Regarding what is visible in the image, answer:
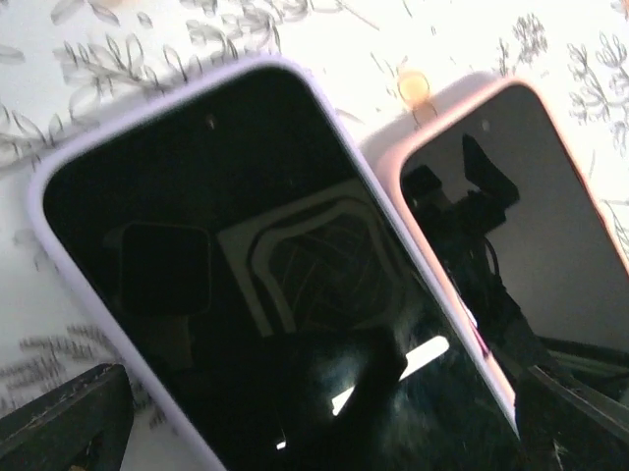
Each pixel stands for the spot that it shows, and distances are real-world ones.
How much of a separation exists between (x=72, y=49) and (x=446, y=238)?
111 millimetres

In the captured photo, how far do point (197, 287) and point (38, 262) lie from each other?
0.116 ft

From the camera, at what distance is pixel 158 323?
9.4cm

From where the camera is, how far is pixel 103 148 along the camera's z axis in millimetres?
92

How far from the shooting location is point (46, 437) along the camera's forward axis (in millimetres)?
69

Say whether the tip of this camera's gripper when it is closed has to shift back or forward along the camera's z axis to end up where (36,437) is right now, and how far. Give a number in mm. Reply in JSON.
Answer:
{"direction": "back", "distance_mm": 29}

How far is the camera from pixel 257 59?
0.119 m

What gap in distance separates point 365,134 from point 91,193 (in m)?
0.078

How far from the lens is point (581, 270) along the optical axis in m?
0.150

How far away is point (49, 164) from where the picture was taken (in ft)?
0.294

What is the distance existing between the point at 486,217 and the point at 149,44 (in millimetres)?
109

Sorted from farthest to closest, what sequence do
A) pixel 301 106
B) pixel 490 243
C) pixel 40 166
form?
pixel 490 243, pixel 301 106, pixel 40 166

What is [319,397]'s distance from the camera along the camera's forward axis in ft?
0.353

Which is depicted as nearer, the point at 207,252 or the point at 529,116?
the point at 207,252

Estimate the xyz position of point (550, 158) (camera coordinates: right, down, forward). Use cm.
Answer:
(8.3, -2.7, 14.8)

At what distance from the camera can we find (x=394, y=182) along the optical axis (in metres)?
0.122

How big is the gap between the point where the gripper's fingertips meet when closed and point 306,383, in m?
0.012

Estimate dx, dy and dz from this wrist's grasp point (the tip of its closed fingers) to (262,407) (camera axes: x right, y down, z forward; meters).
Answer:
(-0.015, 0.007, 0.007)

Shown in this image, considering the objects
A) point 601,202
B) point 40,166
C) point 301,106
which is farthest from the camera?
point 601,202

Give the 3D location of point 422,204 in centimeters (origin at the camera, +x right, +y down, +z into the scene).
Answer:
(3.2, -0.9, 12.5)

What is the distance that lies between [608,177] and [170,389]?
185 millimetres

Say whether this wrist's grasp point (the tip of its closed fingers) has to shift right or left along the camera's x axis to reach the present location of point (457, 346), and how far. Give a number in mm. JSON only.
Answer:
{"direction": "right", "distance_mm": 39}

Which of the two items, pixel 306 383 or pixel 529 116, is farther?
pixel 529 116

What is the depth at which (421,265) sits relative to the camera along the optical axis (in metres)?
0.121

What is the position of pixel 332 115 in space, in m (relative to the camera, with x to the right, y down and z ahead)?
(0.005, -0.032, 0.114)

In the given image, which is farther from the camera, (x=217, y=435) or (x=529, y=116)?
(x=529, y=116)

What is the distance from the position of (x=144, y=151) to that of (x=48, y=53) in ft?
0.113
